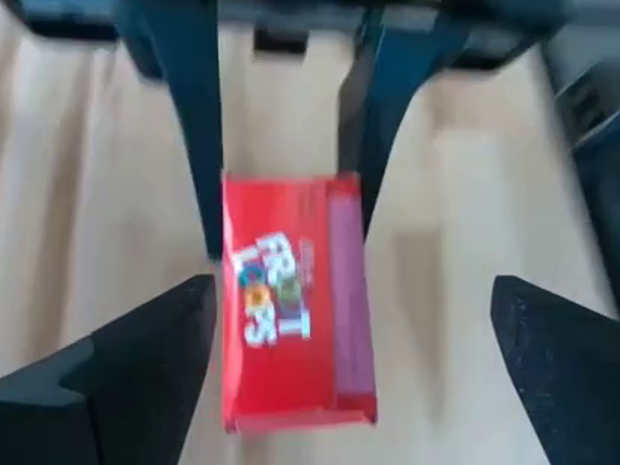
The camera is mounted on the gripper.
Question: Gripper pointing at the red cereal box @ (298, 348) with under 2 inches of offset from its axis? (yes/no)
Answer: Yes.

